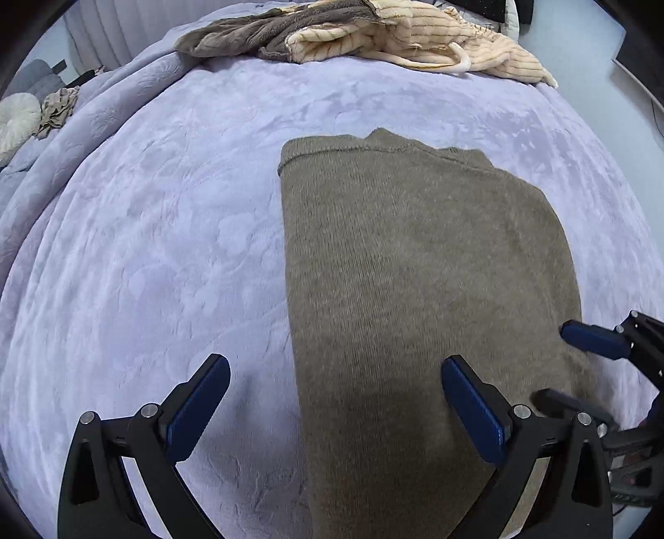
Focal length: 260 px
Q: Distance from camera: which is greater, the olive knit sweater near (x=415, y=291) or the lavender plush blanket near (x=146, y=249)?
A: lavender plush blanket
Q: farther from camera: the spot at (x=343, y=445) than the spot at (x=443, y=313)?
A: No.
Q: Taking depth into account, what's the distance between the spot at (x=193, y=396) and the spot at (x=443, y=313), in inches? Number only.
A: 4.5
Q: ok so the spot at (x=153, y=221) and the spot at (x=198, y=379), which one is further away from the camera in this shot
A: spot at (x=153, y=221)
